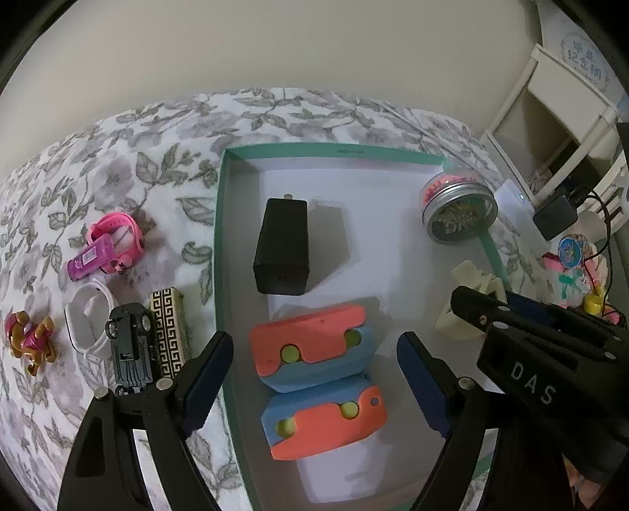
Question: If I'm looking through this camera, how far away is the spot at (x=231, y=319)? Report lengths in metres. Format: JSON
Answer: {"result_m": 0.149}

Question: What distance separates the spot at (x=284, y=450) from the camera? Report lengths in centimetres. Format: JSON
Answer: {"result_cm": 10.3}

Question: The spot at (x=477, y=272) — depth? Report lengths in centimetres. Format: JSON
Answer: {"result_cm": 14.4}

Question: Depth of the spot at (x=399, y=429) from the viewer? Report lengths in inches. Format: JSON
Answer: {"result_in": 5.2}

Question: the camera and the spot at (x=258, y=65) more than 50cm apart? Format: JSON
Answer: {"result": false}

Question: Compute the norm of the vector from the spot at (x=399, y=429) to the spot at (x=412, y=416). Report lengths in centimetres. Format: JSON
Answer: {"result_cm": 1.3}

